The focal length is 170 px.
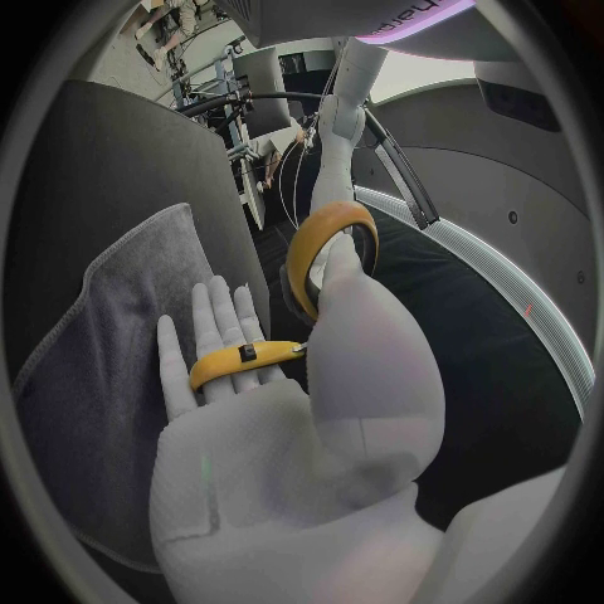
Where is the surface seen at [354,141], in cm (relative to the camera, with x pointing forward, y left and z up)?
(36.2, -15.1, 34.4)

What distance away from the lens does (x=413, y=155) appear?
1.240 meters

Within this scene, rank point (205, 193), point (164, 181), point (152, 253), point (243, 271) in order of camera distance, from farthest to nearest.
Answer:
point (243, 271) > point (205, 193) > point (164, 181) > point (152, 253)

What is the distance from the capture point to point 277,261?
183.4 centimetres

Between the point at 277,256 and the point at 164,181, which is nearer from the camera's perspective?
the point at 164,181

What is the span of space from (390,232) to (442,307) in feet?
3.636

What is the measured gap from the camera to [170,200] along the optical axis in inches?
7.16

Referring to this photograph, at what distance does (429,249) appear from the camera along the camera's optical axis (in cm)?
142.8

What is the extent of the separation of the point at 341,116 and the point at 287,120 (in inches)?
36.73

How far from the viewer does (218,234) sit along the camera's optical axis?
1.101 feet

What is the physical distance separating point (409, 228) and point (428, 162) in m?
0.758

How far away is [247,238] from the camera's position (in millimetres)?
598

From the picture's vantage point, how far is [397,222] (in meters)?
1.943

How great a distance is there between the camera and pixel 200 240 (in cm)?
25.5

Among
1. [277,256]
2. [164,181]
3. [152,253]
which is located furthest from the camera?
[277,256]

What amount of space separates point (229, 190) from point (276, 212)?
2.003 m

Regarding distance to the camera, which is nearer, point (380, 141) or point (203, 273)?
point (203, 273)

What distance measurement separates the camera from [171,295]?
0.162 metres

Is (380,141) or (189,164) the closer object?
(189,164)

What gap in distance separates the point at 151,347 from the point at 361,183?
2.976m

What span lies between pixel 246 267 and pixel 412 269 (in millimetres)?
1462

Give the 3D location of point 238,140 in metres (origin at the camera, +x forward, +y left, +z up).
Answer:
(0.956, 0.422, 0.922)

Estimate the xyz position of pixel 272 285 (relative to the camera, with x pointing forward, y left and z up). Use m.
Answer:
(1.560, 0.236, 0.127)
